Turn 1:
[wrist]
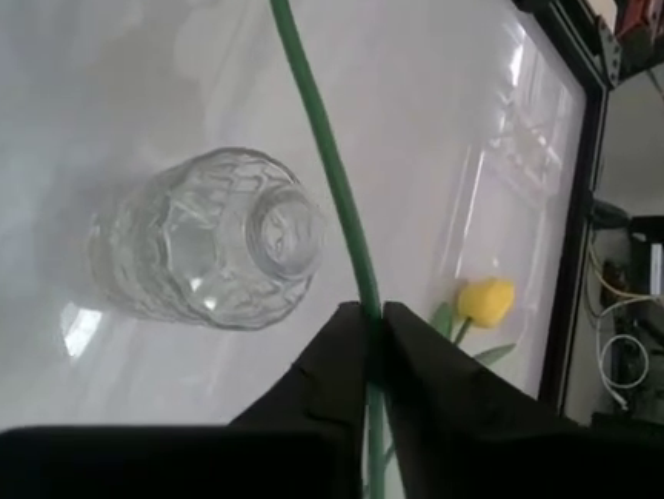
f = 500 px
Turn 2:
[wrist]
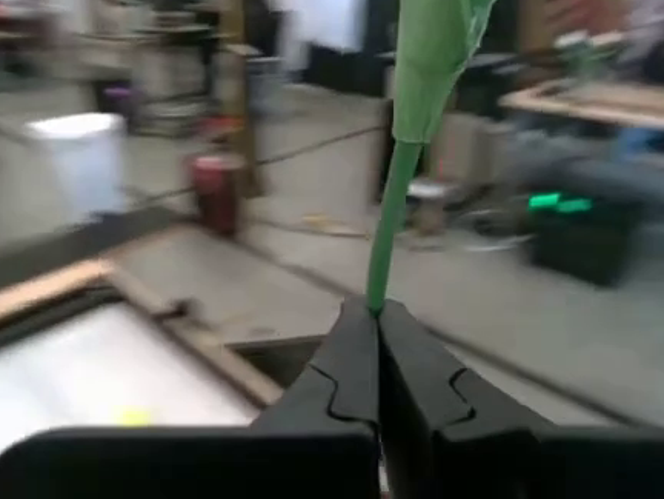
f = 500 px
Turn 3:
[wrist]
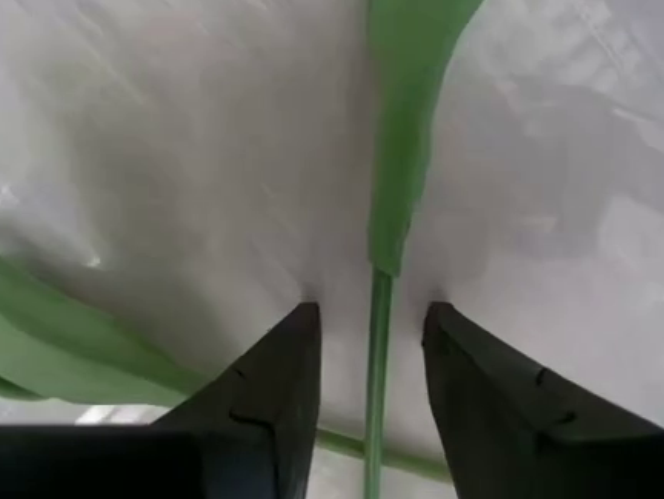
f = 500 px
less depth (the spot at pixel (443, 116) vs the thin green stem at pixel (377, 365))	spot at pixel (443, 116)
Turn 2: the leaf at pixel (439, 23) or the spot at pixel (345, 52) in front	leaf at pixel (439, 23)
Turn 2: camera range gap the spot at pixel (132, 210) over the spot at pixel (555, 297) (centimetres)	77
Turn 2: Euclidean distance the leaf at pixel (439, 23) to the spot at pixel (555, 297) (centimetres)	283
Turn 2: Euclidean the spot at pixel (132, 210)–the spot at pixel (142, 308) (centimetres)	279
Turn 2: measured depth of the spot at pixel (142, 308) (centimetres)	87
